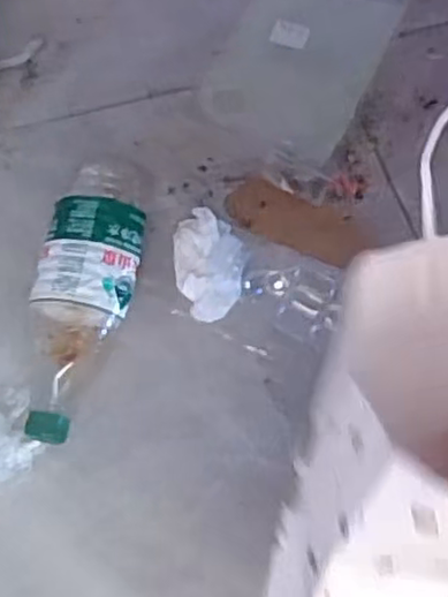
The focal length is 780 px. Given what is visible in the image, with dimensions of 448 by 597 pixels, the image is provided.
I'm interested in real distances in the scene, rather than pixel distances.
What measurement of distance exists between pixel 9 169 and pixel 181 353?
0.729 ft

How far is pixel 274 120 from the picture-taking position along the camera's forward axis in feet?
2.300

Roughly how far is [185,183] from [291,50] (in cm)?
15.9

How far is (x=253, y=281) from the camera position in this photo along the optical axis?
0.625 m

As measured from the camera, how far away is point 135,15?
73.9 cm

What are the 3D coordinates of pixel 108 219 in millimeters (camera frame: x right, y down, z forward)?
(-90, -61, 603)

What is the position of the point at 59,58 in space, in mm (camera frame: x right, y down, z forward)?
(-152, -222, 713)

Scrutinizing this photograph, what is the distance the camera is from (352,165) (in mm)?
700

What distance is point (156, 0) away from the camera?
0.747 metres

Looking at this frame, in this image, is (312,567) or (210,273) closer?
(312,567)

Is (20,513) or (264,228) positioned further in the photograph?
(264,228)

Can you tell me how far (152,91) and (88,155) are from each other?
3.33 inches

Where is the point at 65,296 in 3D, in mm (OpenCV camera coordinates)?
(-119, -1, 579)

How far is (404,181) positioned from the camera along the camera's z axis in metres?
0.694

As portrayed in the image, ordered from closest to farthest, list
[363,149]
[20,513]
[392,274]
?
[392,274], [20,513], [363,149]

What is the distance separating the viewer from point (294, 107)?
2.307 ft

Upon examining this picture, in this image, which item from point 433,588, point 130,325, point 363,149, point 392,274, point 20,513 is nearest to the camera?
point 433,588

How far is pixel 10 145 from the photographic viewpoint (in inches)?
26.70

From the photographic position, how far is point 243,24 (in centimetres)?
73.5

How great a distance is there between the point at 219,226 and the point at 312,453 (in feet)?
1.095

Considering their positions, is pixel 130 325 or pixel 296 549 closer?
pixel 296 549

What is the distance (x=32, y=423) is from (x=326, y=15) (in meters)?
0.462

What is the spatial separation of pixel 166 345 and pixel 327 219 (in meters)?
0.175
